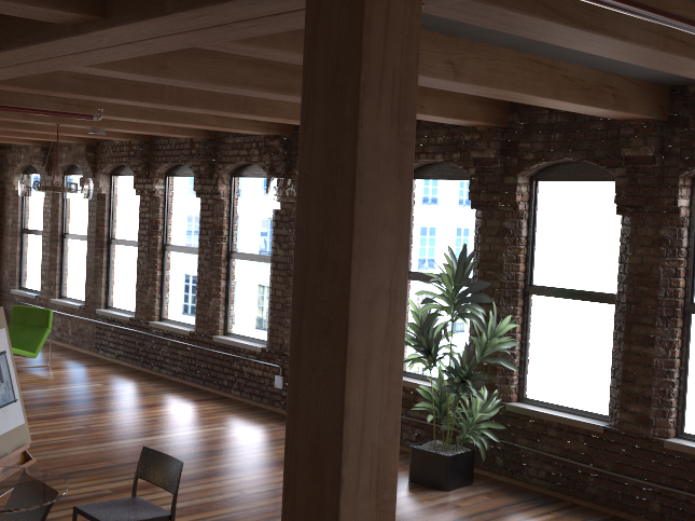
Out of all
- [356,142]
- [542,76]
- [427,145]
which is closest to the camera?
[356,142]

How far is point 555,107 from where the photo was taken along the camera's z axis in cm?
686

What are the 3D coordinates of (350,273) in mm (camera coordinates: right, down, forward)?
(9, 43, 3191)

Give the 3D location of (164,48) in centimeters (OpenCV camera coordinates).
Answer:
(-89, -103, 457)

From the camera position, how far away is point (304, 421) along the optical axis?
11.0ft

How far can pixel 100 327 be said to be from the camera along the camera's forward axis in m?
13.8

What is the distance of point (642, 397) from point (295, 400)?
5008mm

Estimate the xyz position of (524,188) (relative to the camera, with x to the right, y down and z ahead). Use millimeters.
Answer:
(1548, -638, 8557)

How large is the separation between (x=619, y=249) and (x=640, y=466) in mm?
1733

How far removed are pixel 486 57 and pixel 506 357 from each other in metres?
3.50

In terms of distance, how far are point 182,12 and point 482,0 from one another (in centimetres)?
115

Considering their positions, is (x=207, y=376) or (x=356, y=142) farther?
(x=207, y=376)

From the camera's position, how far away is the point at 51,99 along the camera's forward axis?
8.58m

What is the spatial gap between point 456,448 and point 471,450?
179 mm

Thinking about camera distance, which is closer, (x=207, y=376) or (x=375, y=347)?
(x=375, y=347)

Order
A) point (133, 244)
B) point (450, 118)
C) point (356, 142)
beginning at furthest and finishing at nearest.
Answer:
point (133, 244) > point (450, 118) > point (356, 142)

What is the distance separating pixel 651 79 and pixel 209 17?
4.39 metres

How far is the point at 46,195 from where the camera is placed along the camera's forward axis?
9958 mm

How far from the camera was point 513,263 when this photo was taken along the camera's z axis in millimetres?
8627

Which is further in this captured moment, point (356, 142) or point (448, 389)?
point (448, 389)

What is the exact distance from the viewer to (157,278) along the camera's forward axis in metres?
12.8

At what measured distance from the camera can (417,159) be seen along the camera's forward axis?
30.5 feet

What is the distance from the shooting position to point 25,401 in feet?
34.6
